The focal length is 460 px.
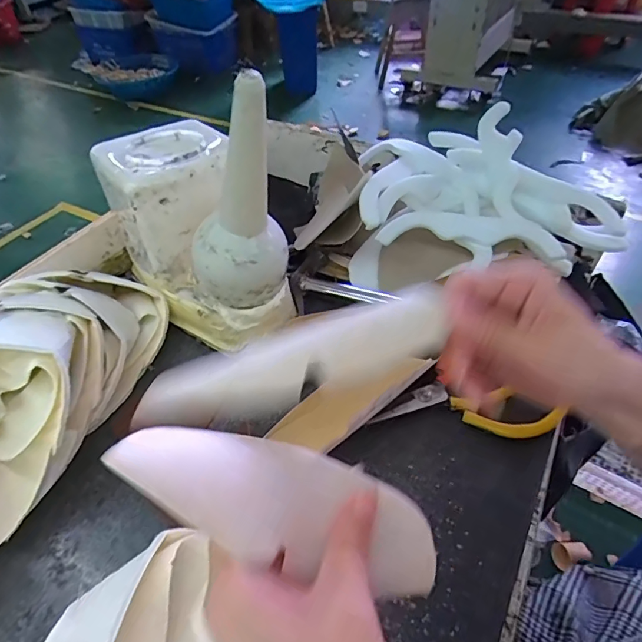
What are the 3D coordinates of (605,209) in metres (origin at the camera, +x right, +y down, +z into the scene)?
(0.303, -0.119, 0.490)

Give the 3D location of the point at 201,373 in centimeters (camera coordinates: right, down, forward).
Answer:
(-6.3, 2.7, 24.1)

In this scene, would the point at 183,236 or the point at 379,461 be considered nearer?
the point at 379,461

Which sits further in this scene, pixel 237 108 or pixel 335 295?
pixel 335 295

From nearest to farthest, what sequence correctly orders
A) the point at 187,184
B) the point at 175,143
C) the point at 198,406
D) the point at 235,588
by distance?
the point at 235,588 < the point at 198,406 < the point at 187,184 < the point at 175,143

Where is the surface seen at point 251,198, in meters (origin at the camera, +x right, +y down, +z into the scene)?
(-0.057, -0.101, 0.379)

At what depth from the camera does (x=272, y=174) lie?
777mm

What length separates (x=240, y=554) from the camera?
189 mm

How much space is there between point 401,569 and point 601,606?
12.57 inches

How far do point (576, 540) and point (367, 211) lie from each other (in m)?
0.970

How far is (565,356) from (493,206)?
1.061 ft

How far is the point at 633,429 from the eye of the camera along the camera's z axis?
0.292m

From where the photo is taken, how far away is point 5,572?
0.344 m

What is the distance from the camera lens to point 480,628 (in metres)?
0.313

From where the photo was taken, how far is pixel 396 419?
0.417m

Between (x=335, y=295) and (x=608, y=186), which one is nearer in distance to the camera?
(x=335, y=295)

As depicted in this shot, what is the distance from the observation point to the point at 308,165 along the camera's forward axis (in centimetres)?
73.6

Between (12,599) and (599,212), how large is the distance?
2.053 feet

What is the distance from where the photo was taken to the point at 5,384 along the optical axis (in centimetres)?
40.6

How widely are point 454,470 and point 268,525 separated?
0.773 ft

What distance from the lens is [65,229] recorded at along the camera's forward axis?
2.057 m

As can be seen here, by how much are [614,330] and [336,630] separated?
53.5 centimetres

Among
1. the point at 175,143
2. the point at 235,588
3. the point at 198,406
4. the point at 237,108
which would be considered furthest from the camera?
the point at 175,143
